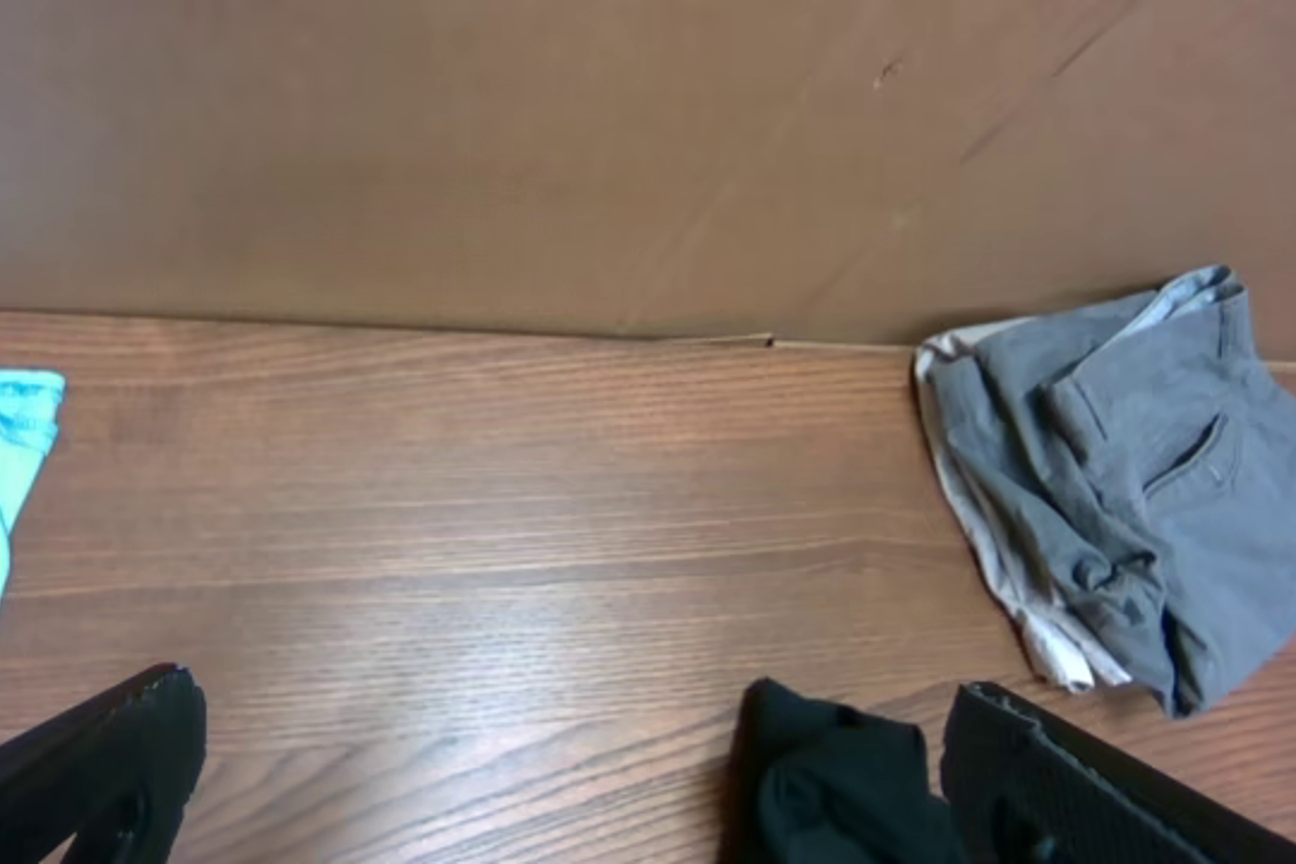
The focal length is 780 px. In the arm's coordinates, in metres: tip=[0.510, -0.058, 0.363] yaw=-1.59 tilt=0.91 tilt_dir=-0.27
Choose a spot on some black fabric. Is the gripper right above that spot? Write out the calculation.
Black fabric: at (829, 802)
Where the gripper would land: (363, 760)
Gap right in the picture ≈ 0.234 m
Gap up in the picture ≈ -0.019 m
Picture right, in the arm's axes = (cos(yaw), sin(yaw)) = (cos(-1.59), sin(-1.59)) = (-0.019, -1.000)
Picture up, in the arm's axes = (-sin(yaw), cos(yaw)) = (1.000, -0.019)
Move = gap right * picture right + gap up * picture up = 0.234 * (-0.019, -1.000) + (-0.019) * (1.000, -0.019) = (-0.023, -0.234) m
Target = tip + move = (0.510, -0.058) + (-0.023, -0.234) = (0.487, -0.292) m
Length of the move = sqrt((-0.023)^2 + (-0.234)^2) = 0.235 m
Lined up (within 0.02 m)? 0.235 >= 0.02, so no
